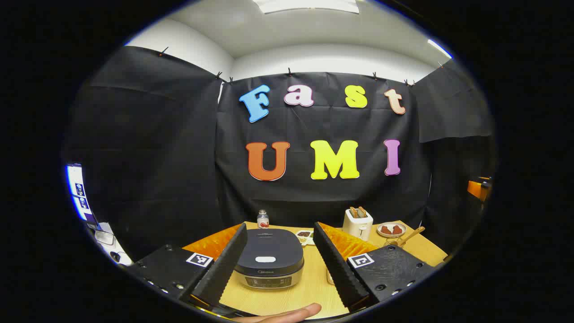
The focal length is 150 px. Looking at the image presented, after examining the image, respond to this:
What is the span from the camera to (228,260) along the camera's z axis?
3.05 inches

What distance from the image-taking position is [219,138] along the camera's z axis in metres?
0.964

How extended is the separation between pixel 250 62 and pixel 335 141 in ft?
5.520

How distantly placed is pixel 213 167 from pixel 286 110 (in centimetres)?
70.5

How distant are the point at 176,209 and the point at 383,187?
1.391 metres

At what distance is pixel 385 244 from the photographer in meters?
0.473

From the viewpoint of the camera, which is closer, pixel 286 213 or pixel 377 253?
pixel 377 253

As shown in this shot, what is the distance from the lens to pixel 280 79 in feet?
3.211

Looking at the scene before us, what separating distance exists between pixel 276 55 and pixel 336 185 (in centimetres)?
188.1

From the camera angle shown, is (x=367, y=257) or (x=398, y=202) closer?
(x=367, y=257)

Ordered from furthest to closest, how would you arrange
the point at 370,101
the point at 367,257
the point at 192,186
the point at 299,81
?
the point at 299,81 → the point at 370,101 → the point at 192,186 → the point at 367,257

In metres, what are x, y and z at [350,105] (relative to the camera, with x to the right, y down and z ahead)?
(0.471, -0.486, 0.904)

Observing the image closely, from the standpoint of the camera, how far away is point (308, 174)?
940 mm

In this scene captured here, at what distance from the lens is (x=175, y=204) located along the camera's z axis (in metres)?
0.640

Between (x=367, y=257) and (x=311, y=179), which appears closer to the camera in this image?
(x=367, y=257)

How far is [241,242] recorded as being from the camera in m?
0.117

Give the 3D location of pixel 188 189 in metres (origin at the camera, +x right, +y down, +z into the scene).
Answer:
(-0.631, 0.188, 0.738)

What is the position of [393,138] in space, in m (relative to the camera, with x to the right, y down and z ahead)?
(0.781, -0.206, 0.825)

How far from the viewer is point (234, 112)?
1004mm

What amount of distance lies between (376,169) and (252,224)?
953mm

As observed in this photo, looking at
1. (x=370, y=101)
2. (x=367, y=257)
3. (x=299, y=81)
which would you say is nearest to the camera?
(x=367, y=257)

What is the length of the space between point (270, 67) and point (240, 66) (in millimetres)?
478

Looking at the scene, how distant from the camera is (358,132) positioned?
909 millimetres
